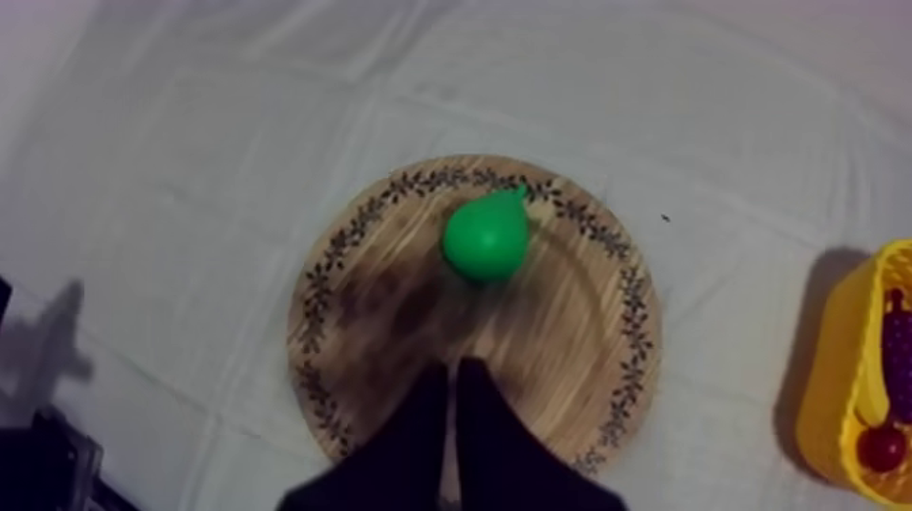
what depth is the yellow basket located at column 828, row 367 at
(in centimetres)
It's 36.0 centimetres away.
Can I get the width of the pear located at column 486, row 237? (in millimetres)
The pear located at column 486, row 237: about 70 millimetres.
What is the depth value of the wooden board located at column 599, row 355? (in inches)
16.4 inches, roughly.
